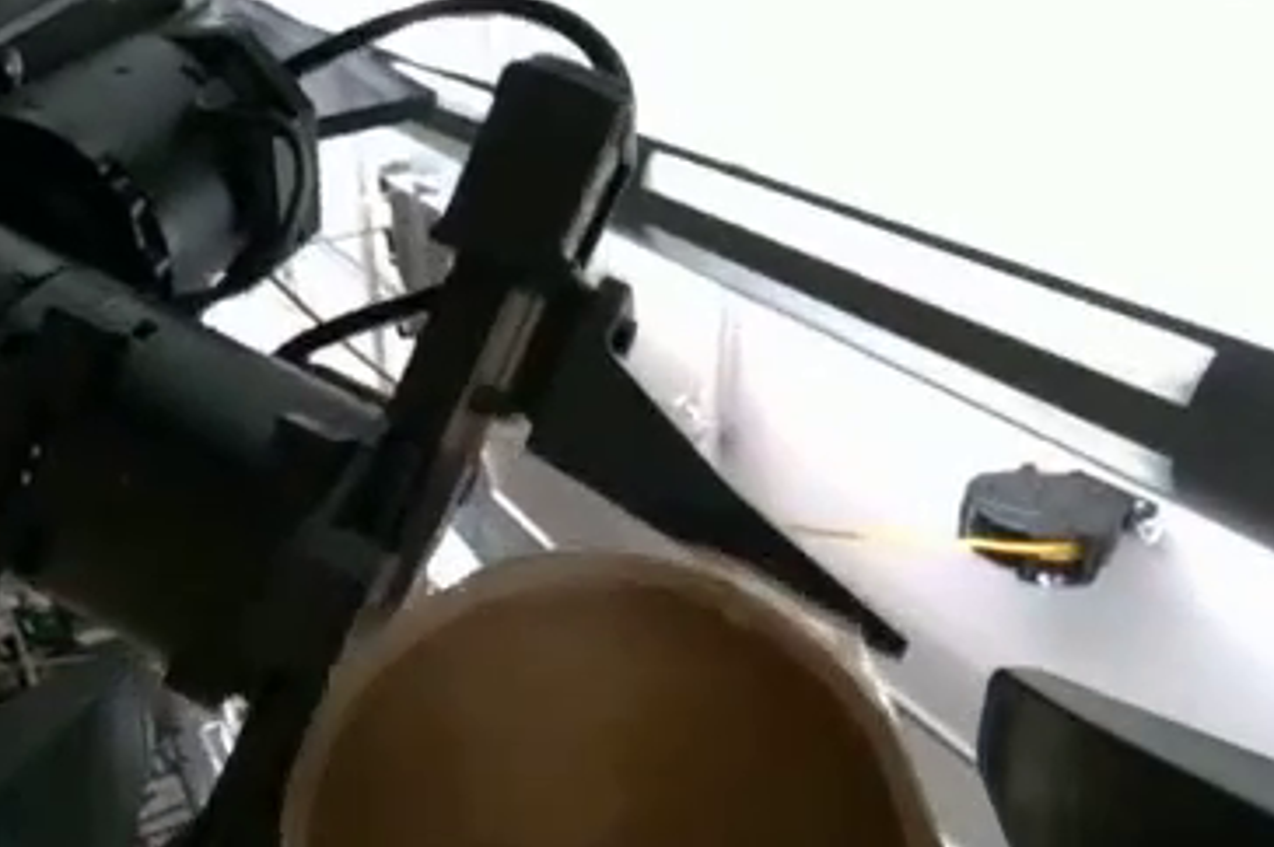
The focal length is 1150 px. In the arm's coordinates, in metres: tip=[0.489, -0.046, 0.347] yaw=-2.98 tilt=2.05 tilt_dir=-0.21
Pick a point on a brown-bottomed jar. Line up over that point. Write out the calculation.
Brown-bottomed jar: at (593, 824)
Spot straight below the gripper: (513, 741)
Gap right in the image ≈ 0.009 m
Gap up in the image ≈ 0.006 m (measured parallel to the ground, though from here the point appears below the landing spot)
Image right, in the arm's axes = (cos(yaw), sin(yaw)) = (cos(-2.98), sin(-2.98)) = (-0.987, -0.161)
Image up, in the arm's axes = (-sin(yaw), cos(yaw)) = (0.161, -0.987)
Move = gap right × image right + gap up × image up = 0.009 × (-0.987, -0.161) + 0.006 × (0.161, -0.987) = (-0.008, -0.007) m
Goal = tip + move = (0.489, -0.046) + (-0.008, -0.007) = (0.481, -0.053) m
Length of the move = √((-0.008)² + (-0.007)²) = 0.011 m
Lined up already (within 0.02 m)? 0.011 < 0.02, so yes
